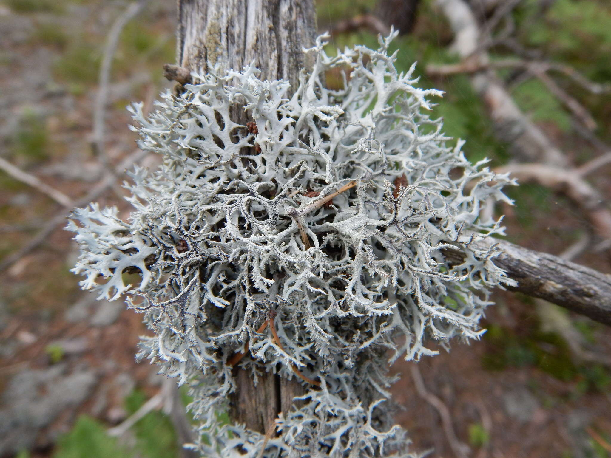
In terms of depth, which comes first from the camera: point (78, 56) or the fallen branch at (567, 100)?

the fallen branch at (567, 100)

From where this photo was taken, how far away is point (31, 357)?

approx. 0.44 m

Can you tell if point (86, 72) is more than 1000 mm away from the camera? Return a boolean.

false

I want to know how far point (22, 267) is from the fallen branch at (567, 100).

approx. 0.65 m

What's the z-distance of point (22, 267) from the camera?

approx. 0.49 m

